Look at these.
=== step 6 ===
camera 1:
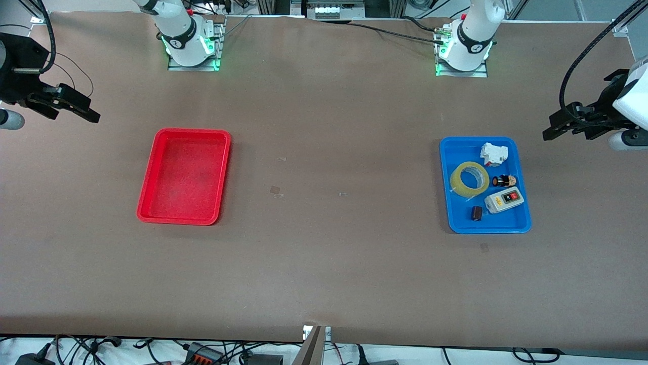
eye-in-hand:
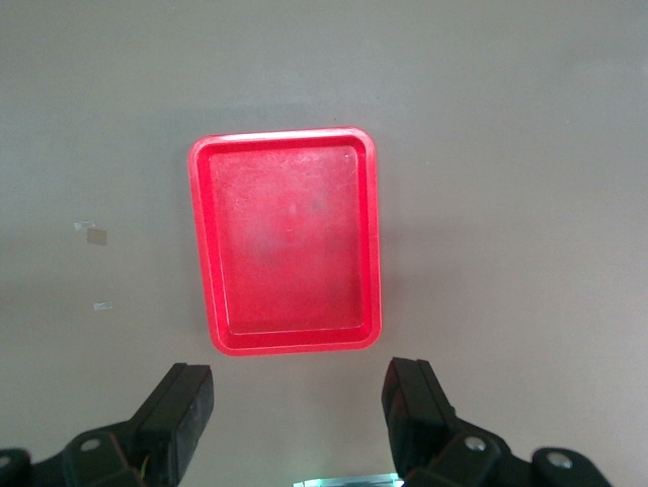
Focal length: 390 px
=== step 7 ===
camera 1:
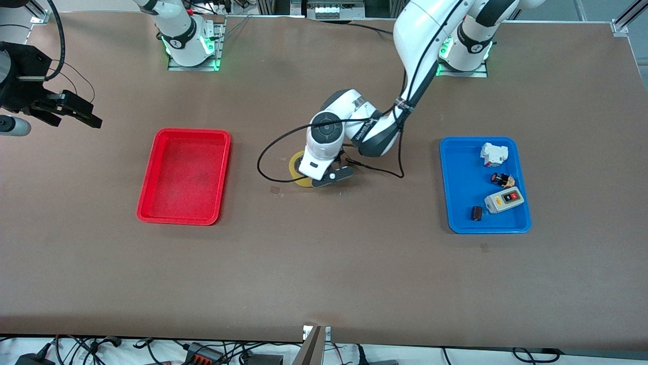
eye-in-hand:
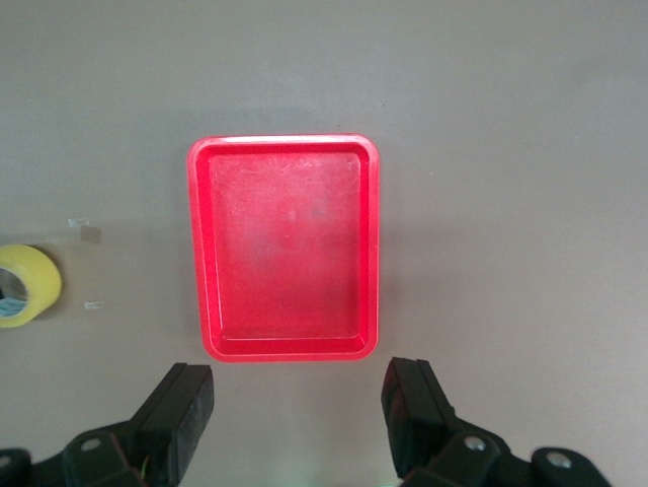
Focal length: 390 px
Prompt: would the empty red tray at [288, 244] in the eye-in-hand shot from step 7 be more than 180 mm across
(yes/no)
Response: Yes

